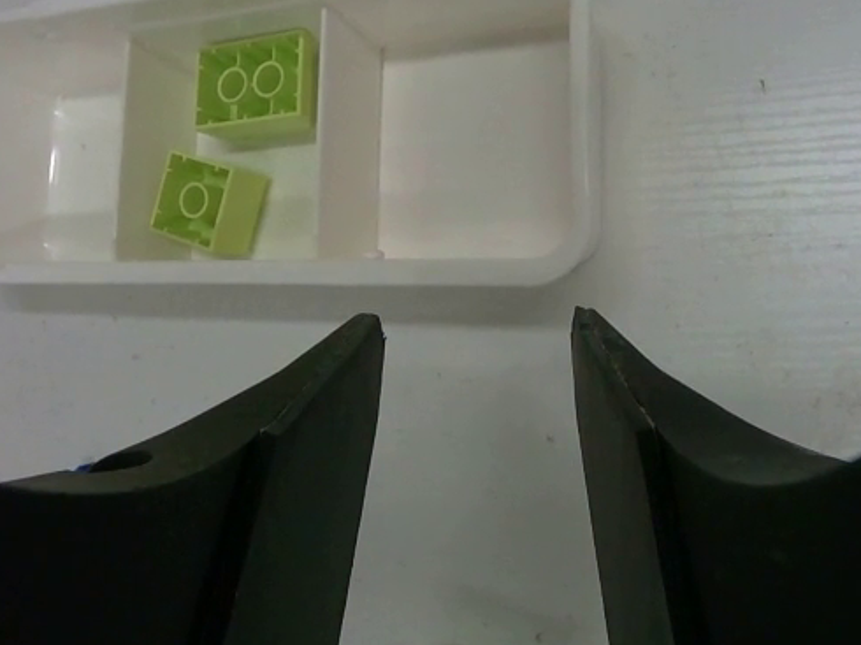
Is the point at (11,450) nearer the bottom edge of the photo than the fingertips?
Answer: Yes.
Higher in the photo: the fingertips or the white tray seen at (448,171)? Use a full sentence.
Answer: The white tray seen at (448,171) is higher in the photo.
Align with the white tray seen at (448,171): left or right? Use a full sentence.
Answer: In this image, the white tray seen at (448,171) sits on the gripper's left.
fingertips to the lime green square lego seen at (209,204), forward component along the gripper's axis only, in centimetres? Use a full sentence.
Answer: Ignoring sideways offset, the lime green square lego seen at (209,204) is ahead of the fingertips along the gripper's pointing direction by 9.0 cm.
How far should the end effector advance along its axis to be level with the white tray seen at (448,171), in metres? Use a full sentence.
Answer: The fingertips would draw level with the white tray seen at (448,171) after a forward move of 0.093 m.
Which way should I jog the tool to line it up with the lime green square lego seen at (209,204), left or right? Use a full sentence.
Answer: To center on the lime green square lego seen at (209,204), the arm must translate left.
